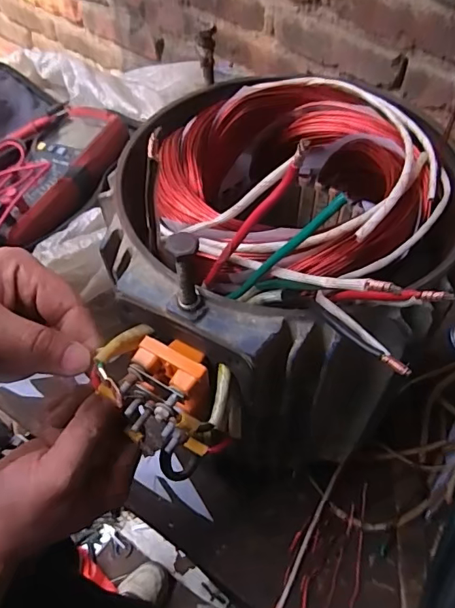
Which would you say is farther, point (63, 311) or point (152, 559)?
point (152, 559)

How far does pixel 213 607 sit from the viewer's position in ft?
3.534

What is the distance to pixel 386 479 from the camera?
0.435 metres

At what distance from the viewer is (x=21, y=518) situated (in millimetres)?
259

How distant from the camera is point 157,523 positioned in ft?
1.404

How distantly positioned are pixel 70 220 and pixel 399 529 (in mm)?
423

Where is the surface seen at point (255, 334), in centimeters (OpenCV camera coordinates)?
(1.4, 1.6, 24.1)

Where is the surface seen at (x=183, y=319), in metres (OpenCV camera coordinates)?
(-0.023, 0.009, 0.247)

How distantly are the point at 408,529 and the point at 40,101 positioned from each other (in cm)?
64.9

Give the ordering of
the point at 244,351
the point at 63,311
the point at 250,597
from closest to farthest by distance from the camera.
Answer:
the point at 244,351, the point at 63,311, the point at 250,597

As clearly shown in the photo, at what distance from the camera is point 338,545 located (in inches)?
15.95

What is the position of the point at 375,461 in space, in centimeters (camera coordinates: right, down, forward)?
(14.5, 15.4, 44.7)

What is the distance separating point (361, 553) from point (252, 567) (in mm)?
97

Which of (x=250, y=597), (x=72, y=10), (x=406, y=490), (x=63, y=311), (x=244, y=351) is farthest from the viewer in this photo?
(x=72, y=10)

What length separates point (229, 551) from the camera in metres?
0.412

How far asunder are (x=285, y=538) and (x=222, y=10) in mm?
824

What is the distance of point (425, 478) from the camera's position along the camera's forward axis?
1.406ft

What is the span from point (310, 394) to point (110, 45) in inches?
43.28

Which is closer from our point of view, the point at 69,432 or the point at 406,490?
the point at 69,432

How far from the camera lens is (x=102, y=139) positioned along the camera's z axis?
0.527 meters

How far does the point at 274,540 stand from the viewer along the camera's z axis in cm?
41.3

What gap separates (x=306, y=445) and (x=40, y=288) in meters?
0.255

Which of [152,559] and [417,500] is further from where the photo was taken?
[152,559]
